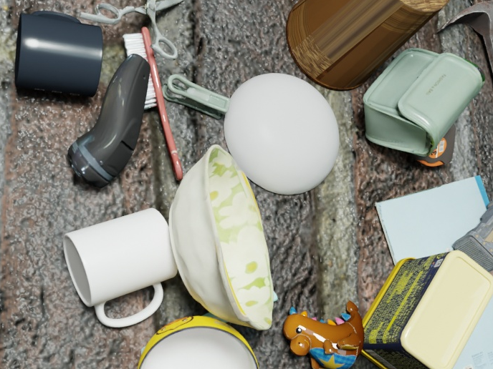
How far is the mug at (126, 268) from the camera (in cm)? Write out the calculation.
Edge pixels: (74, 286), (173, 256)
True span across the line of sight ~ 10.3 cm
Apparent span = sqrt((173 - 74)**2 + (286 - 256)**2) = 103 px
Focal length ~ 660 px
Distance from the camera = focal length * true span / apparent span = 660 * 10.3 / 103 = 66.0 cm
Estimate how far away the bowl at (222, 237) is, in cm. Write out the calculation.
Edge pixels: (216, 144), (255, 329)
True span across the line of sight ~ 18.9 cm
Apparent span = sqrt((255 - 216)**2 + (329 - 144)**2) = 189 px
Distance from the camera = focal length * true span / apparent span = 660 * 18.9 / 189 = 66.0 cm
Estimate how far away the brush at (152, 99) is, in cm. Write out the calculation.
Edge pixels: (141, 28), (177, 180)
True span across the line of sight ~ 17.0 cm
Apparent span = sqrt((177 - 141)**2 + (180 - 28)**2) = 156 px
Distance from the camera = focal length * true span / apparent span = 660 * 17.0 / 156 = 71.9 cm
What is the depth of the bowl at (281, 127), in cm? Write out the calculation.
Edge pixels: (283, 73), (283, 195)
True span across the line of sight ~ 14.1 cm
Apparent span = 195 - 73 = 122 px
Distance from the camera = focal length * true span / apparent span = 660 * 14.1 / 122 = 76.3 cm
